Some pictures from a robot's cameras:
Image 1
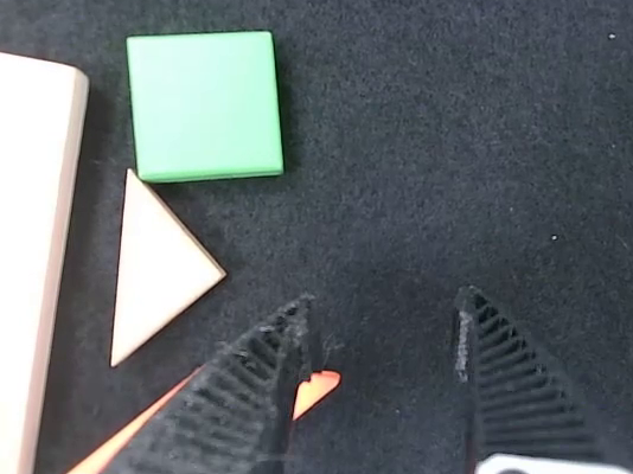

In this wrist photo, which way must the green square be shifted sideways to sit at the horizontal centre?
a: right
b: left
a
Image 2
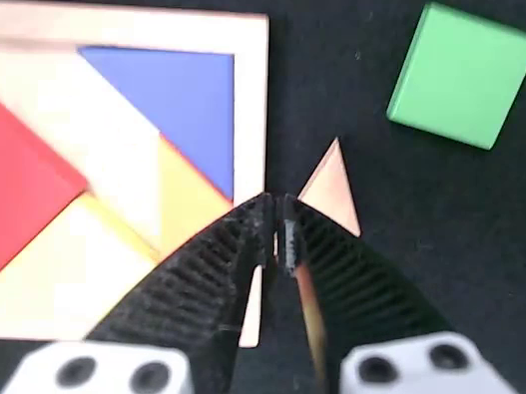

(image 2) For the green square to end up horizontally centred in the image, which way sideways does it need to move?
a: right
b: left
b
